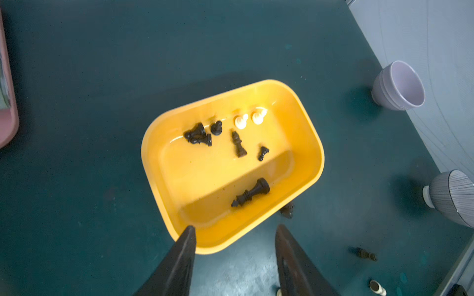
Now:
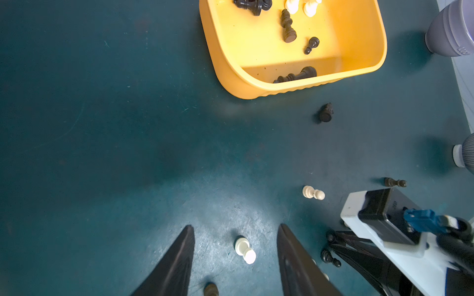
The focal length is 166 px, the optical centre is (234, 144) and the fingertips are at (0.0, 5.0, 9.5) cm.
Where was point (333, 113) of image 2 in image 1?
[293, 207]
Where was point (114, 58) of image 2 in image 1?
[87, 235]
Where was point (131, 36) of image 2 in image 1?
[101, 208]
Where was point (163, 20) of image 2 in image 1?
[128, 182]
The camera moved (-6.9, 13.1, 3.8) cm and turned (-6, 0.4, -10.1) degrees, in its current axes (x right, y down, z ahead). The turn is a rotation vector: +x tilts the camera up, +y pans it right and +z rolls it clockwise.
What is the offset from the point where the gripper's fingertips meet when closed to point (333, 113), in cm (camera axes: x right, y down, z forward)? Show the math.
In image 1: (293, 207)
Lens distortion: small, but non-square pixels can throw off triangulation
Depth ≈ 26.5 cm
Right of the camera ≈ 15.7 cm
Down from the camera ≈ -4.5 cm
From the fingertips = (right, down, depth) - fingertips = (15.7, -4.5, 26.5) - (0.0, 5.0, 9.5) = (15.7, -9.5, 17.0) cm
Between the fingers? no
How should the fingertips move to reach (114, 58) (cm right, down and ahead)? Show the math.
In image 1: (87, 235)
Lens distortion: small, but non-square pixels can throw off triangulation
Depth ≈ 16.9 cm
Right of the camera ≈ -12.3 cm
Down from the camera ≈ -8.2 cm
From the fingertips = (right, down, depth) - fingertips = (-12.3, -8.2, 16.9) - (0.0, 5.0, 9.5) = (-12.3, -13.2, 7.4) cm
Between the fingers? no
